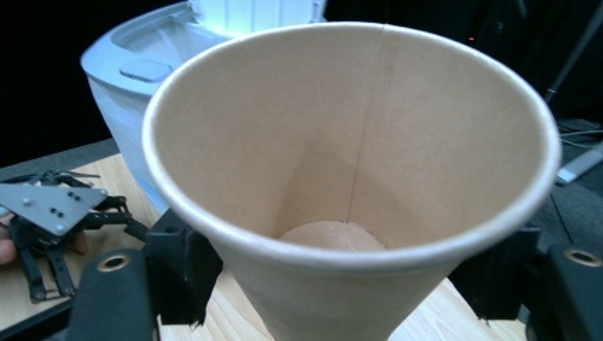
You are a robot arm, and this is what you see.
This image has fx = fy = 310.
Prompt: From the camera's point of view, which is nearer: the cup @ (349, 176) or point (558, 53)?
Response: That's the cup @ (349, 176).

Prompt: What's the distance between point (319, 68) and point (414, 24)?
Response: approx 1.70 m

